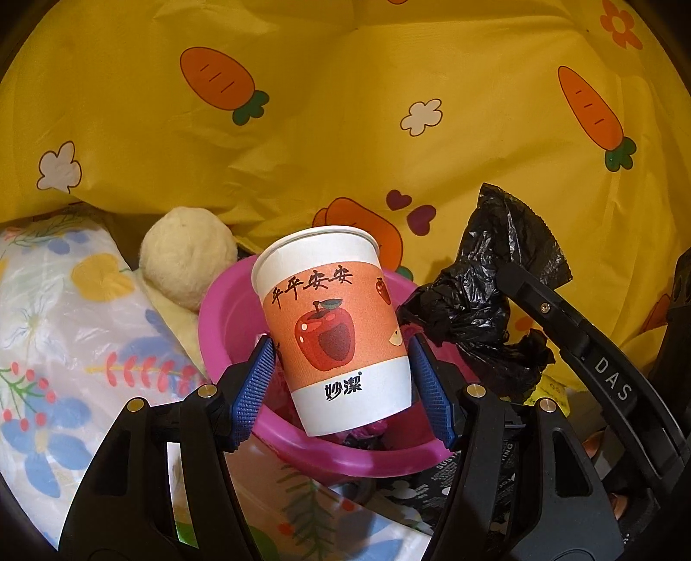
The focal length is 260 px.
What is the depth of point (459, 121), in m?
0.285
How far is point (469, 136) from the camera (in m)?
0.286
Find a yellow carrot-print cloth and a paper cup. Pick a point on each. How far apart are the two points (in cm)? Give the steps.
Yellow carrot-print cloth: pixel (346, 108), depth ~ 36.6 cm
Paper cup: pixel (333, 328), depth ~ 9.4 cm
Difference across the image ~ 29.0 cm
Depth difference = 36.6 - 9.4 = 27.2 cm
Total distance = sqrt(difference across the image**2 + depth difference**2) = sqrt(29.0**2 + 27.2**2) = 39.8 cm
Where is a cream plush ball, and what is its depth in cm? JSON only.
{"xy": [186, 255], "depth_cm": 26.8}
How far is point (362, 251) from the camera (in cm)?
11.3
